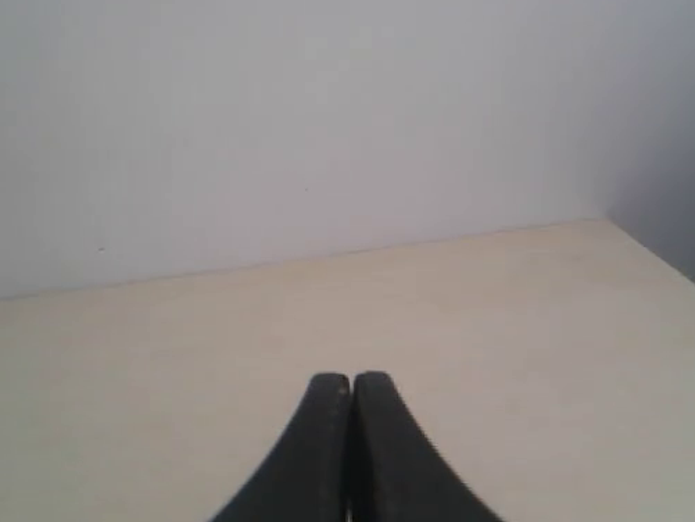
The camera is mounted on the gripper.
is the point at 490,232 more distant from the lens than the point at 214,95
A: Yes
B: No
=> A
Depth to the point at 113,346, please.
A: 37.3 centimeters
B: 93.6 centimeters
C: 59.1 centimeters
=> C
What depth would a depth sensor at the camera report for the point at 136,85?
A: 28.2 centimeters
B: 57.5 centimeters
=> B
What's the spatial distance between the point at 490,232 and the point at 113,346?
A: 169.7 centimeters
B: 81.1 centimeters
C: 38.8 centimeters
=> C
So how far away from us is the point at 354,43 in this picture?
A: 58.1 centimeters
B: 122.5 centimeters
C: 13.1 centimeters
D: 27.6 centimeters
=> A
Could you check if the point at 337,317 is closer to the camera than 100 centimeters?
A: Yes
B: No
=> A
Distance between the point at 136,85 and the point at 354,43 please
A: 18.8 centimeters
B: 41.1 centimeters
=> A
how far the point at 337,317 from the point at 63,336
A: 50.1 centimeters
B: 34.8 centimeters
C: 24.2 centimeters
=> C
